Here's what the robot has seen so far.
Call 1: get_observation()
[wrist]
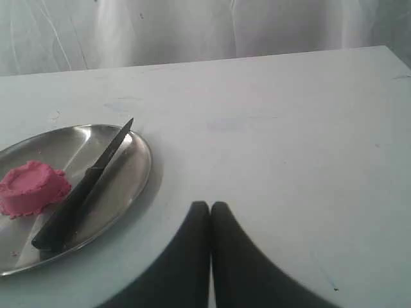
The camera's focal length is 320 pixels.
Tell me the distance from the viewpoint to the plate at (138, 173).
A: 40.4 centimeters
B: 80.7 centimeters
A
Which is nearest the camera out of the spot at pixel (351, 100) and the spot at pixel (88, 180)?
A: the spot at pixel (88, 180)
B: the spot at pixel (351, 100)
A
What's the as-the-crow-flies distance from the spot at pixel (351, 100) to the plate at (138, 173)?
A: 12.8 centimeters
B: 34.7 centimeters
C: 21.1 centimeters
B
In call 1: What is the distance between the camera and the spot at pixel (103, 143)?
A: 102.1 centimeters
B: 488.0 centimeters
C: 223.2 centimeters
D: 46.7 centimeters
D
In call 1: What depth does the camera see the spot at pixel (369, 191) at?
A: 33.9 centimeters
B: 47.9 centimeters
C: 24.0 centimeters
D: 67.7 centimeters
A
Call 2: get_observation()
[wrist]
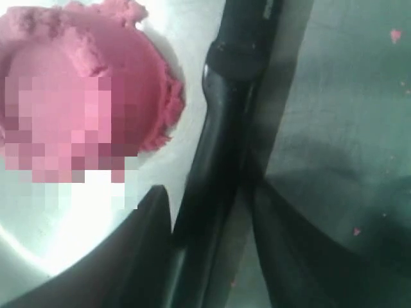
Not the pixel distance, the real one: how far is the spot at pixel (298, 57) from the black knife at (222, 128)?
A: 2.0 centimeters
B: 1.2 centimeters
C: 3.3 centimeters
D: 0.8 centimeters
C
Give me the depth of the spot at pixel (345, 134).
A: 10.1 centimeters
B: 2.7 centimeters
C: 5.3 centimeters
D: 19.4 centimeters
A
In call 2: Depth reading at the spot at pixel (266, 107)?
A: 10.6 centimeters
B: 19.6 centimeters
A
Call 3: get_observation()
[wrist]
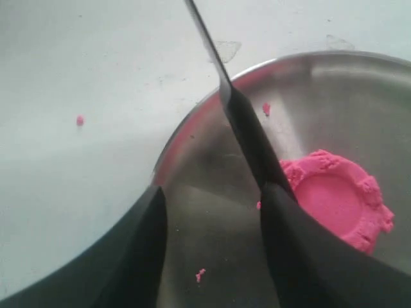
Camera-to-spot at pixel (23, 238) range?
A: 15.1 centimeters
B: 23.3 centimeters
B
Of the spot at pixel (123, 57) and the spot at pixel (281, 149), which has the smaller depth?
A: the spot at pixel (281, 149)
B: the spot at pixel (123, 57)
A
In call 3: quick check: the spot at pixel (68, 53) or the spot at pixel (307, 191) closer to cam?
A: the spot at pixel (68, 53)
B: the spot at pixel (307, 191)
B
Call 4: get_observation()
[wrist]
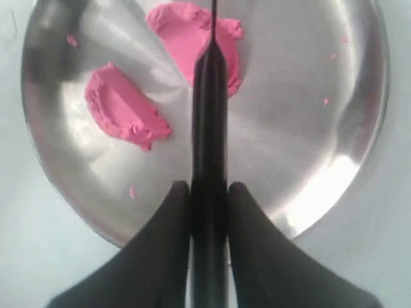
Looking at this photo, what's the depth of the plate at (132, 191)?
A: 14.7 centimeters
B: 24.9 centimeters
B
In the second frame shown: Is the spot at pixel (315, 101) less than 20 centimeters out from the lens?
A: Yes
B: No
A
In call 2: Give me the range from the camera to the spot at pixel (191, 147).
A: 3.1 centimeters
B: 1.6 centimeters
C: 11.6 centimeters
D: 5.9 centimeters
C
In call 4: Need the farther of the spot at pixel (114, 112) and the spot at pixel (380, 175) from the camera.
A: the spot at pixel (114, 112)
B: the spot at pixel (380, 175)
A
